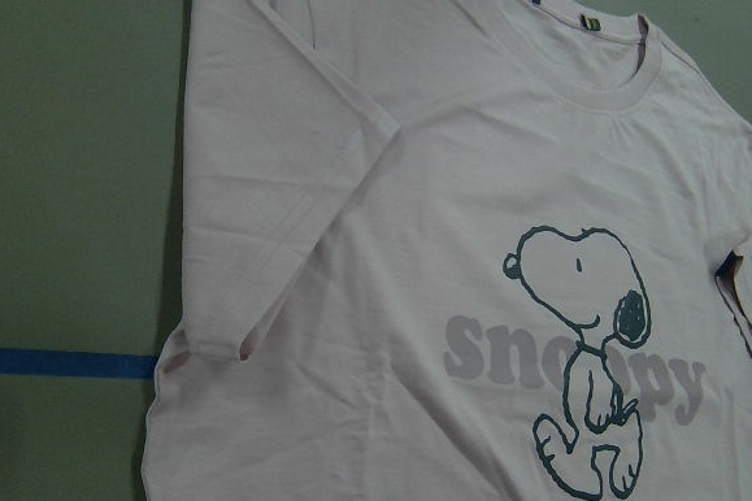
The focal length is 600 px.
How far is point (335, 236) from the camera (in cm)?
31.0
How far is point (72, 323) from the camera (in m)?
0.247
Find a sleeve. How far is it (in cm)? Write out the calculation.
Position in the image: (282, 139)
Opposite edges: (183, 179), (359, 181)
Size in pixels = √((359 - 183)² + (181 - 179)²) = 176 px
Real size ≈ 9.3 cm
Depth = focal length × real size / size in pixels = 600 × 9.3 / 176 = 31.7 cm
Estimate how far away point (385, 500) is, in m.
0.288
